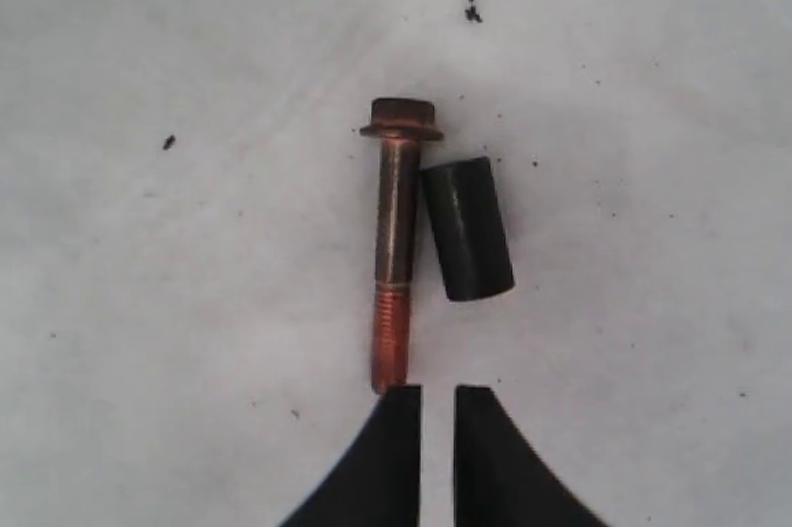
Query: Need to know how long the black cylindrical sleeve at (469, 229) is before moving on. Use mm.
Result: approximately 33 mm
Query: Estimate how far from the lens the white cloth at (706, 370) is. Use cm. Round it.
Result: approximately 19 cm
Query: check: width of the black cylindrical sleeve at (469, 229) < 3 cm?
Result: yes
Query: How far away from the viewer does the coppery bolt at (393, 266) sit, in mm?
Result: approximately 164 mm
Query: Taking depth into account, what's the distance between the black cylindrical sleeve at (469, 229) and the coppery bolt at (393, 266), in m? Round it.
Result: approximately 0.02 m
